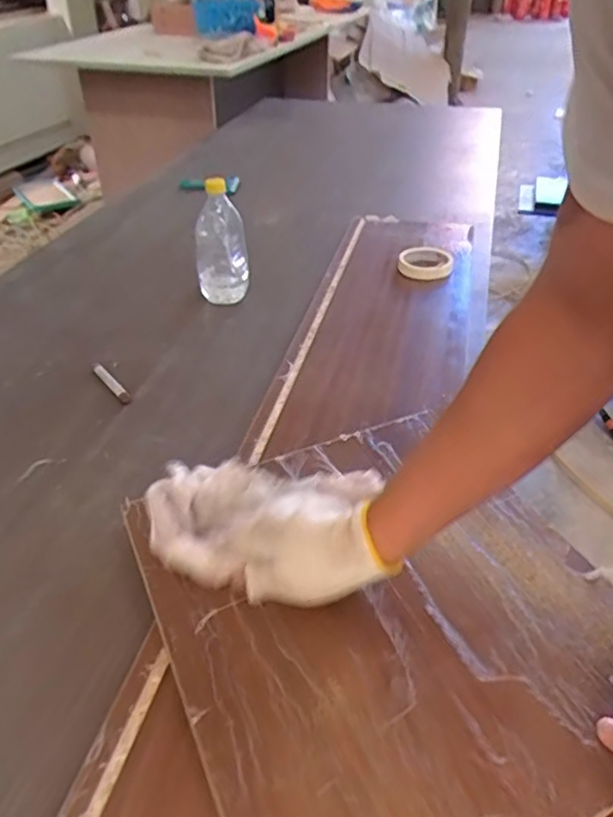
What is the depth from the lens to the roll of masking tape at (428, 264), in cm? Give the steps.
Edges: (397, 264), (453, 264)
Actual span parallel to the image plane ≈ 10.1 cm
Span in the image = 453 - 397 = 56 px
Focal length ≈ 630 px
Distance from the camera = focal length · actual span / span in the image = 630 · 10.1 / 56 = 113.6 cm
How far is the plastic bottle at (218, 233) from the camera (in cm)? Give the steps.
Edges: (214, 176), (226, 306)
Actual span parallel to the image plane ≈ 21.3 cm
Span in the image = √((226 - 214)² + (306 - 176)²) = 131 px
Distance from the camera = focal length · actual span / span in the image = 630 · 21.3 / 131 = 102.4 cm
